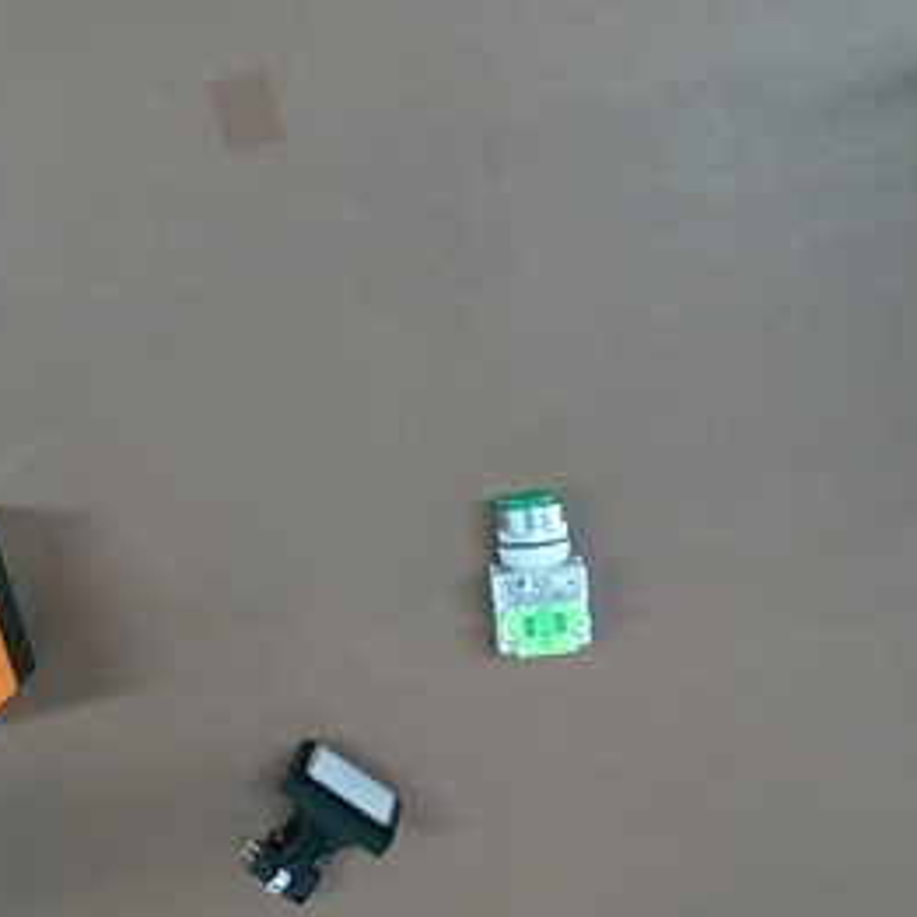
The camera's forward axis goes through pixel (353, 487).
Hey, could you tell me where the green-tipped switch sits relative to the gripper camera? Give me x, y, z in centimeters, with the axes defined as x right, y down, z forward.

7.4, 3.9, 53.6

